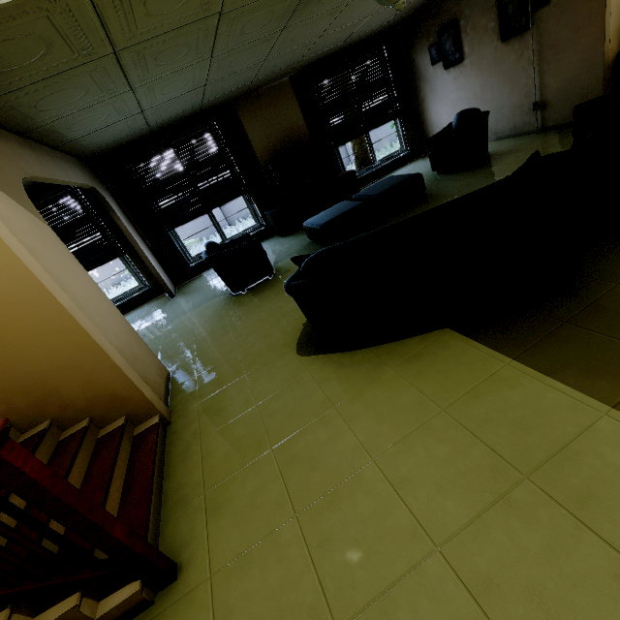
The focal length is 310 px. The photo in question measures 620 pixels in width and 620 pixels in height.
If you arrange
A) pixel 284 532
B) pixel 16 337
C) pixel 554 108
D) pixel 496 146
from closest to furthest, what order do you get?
pixel 284 532
pixel 16 337
pixel 554 108
pixel 496 146

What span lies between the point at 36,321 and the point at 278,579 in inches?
88.3

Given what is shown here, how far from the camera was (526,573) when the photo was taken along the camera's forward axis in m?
1.13

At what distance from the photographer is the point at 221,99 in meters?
5.84

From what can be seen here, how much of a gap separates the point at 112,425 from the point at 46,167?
123 inches

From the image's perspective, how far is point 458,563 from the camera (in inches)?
48.1

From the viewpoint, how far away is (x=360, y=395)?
84.7 inches

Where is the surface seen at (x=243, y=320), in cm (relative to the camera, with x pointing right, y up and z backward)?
(-86, -13, -404)

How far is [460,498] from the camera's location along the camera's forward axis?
55.2 inches

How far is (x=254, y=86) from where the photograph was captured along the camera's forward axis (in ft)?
20.0

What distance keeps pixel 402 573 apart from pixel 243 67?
5938 millimetres

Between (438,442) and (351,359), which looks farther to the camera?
(351,359)

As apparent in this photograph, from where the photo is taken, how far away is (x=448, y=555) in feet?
4.12

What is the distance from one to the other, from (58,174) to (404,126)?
748 cm

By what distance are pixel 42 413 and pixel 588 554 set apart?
10.8 ft

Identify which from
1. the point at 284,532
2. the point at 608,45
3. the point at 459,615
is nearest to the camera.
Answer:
the point at 459,615

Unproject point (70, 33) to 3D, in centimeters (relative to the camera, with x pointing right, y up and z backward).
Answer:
(-166, 192, -215)

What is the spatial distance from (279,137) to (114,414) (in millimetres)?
6388

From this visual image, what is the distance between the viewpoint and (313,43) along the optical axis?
16.7ft

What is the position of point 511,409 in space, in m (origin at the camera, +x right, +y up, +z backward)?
(1.07, -0.53, -1.65)

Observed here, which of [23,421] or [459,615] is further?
[23,421]

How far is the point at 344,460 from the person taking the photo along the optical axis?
1.79m

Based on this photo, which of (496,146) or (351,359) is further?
(496,146)
